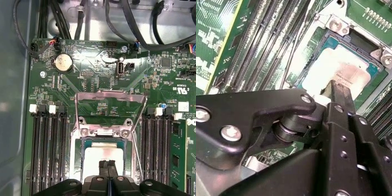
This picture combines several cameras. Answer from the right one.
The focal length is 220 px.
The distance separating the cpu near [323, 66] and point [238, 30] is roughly 0.064 m.
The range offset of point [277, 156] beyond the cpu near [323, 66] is 0.070 m.
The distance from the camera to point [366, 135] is 0.112 m.
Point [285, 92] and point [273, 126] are 0.018 m apart.
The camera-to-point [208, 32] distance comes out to 0.178 m.
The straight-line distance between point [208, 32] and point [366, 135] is 0.141 m.
